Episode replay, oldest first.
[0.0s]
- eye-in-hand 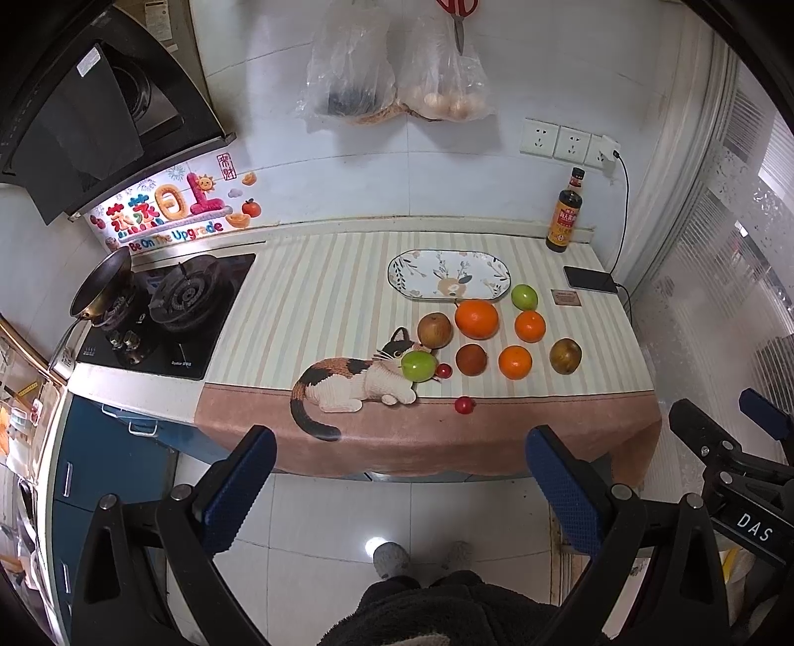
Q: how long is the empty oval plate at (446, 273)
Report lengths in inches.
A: 11.2
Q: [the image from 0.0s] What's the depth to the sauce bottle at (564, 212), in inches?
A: 25.3
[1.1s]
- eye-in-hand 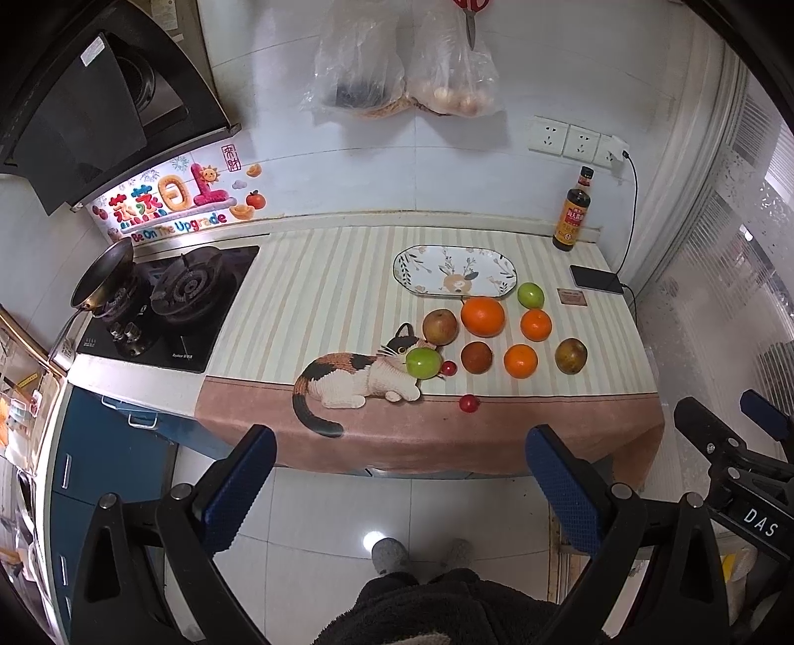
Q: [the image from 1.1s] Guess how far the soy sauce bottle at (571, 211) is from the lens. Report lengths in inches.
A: 24.7
